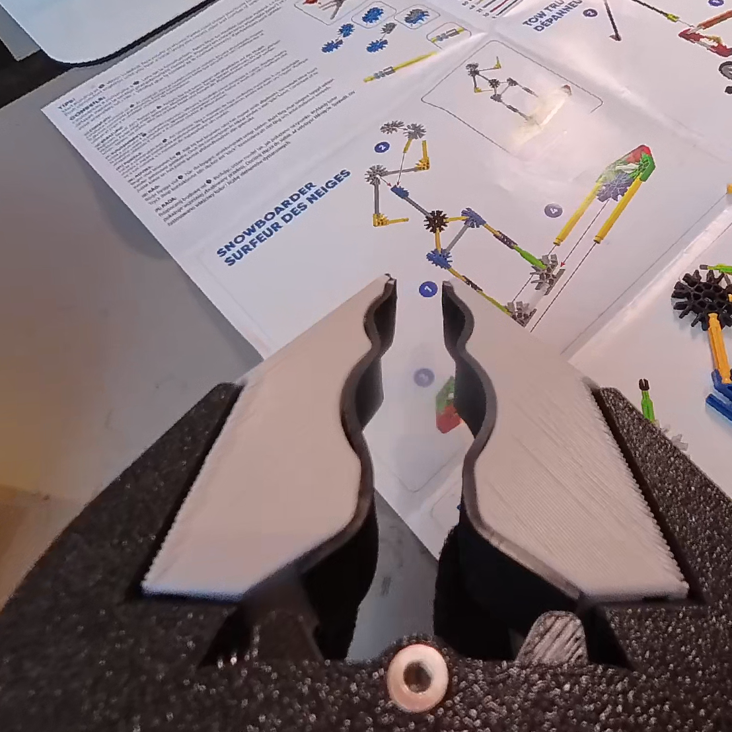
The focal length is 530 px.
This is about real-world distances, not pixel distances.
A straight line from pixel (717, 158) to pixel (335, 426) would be 8.0 inches long.
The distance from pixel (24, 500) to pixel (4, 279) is 4.0 inches.
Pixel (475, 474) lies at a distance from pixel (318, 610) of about 1.1 inches.
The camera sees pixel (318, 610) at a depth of 2.9 inches.
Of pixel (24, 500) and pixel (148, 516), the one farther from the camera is pixel (24, 500).
